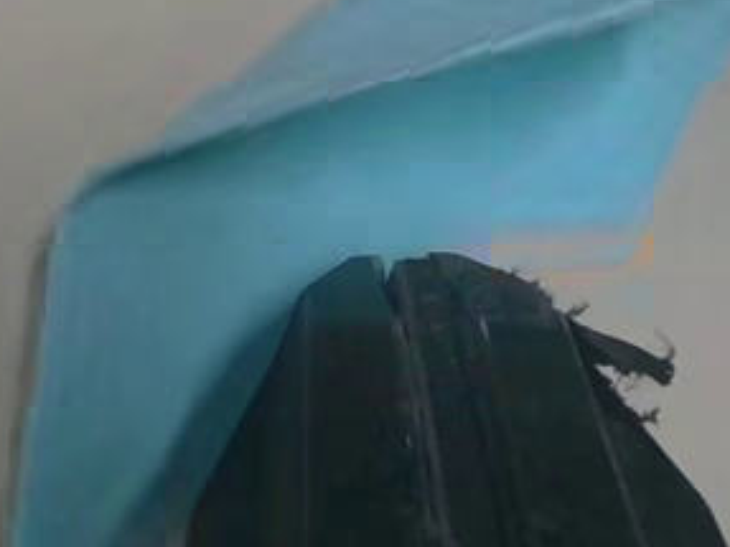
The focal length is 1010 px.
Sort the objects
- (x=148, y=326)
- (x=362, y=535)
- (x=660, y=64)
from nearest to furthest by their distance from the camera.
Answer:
(x=362, y=535) → (x=148, y=326) → (x=660, y=64)

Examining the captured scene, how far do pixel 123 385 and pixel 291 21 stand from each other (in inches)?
1.84

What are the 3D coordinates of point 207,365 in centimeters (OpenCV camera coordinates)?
(-1.3, 0.8, 8.4)

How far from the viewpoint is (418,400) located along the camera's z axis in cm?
6.7

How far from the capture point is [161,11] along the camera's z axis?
10.6 cm

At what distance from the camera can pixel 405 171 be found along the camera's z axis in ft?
0.338

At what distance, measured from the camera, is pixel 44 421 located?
8.1 centimetres

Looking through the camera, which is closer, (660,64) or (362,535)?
(362,535)

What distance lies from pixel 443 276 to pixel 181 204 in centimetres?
2.7

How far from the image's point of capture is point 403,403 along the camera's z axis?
0.220 ft

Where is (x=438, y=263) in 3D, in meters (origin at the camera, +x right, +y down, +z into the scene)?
(0.006, -0.001, 0.080)

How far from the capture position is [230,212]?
3.61 inches

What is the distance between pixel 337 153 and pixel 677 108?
0.045 metres

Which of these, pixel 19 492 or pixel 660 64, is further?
pixel 660 64

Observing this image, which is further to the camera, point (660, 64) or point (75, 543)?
point (660, 64)

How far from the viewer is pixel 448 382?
0.069 metres

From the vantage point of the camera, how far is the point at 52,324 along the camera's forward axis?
8.4 centimetres

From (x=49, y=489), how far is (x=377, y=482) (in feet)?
0.102

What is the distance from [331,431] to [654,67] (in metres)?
0.073

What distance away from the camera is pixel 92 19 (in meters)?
0.102

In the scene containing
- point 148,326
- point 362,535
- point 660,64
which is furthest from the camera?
point 660,64

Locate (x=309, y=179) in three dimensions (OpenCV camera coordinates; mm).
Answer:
(-6, -9, 97)
